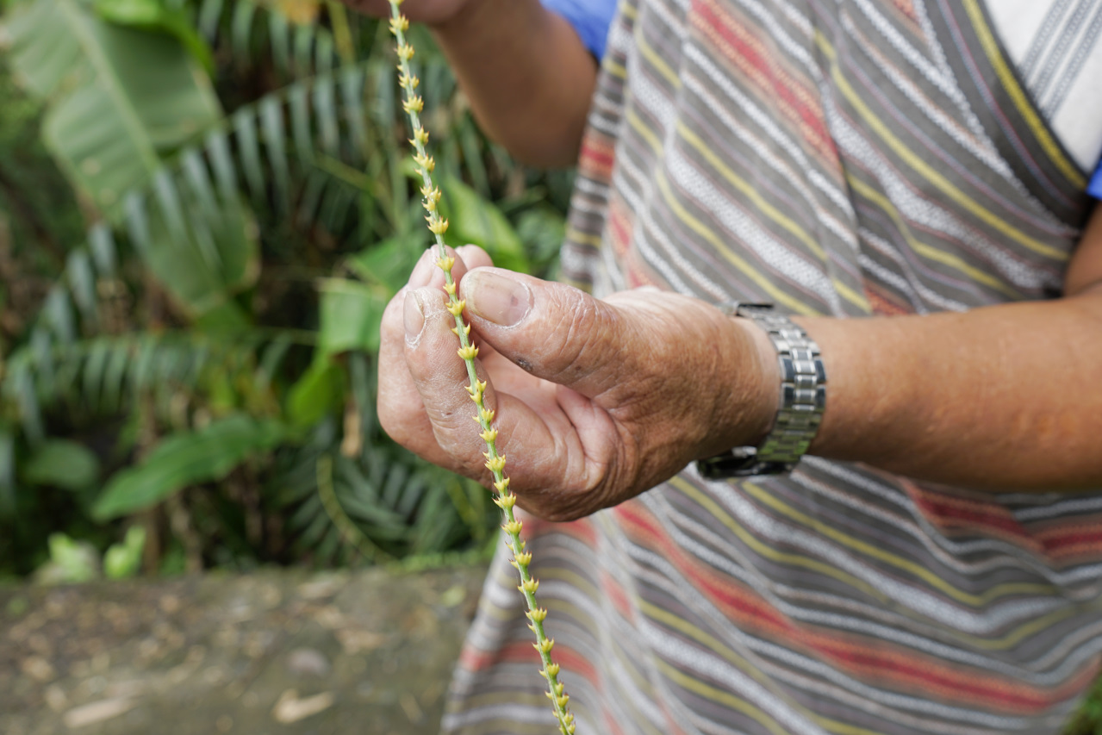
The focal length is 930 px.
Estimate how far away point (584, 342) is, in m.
0.26
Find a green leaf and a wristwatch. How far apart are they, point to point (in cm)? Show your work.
Green leaf: pixel (186, 463), depth ≈ 100.3 cm
Wristwatch: pixel (789, 404), depth ≈ 30.6 cm
Difference in the image plane ≈ 48.1 cm
Depth difference = 100.3 - 30.6 = 69.7 cm
Straight-line distance = √(difference in the image plane² + depth difference²) = √(48.1² + 69.7²) = 84.7 cm
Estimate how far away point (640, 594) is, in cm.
44.2
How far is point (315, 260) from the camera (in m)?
1.23
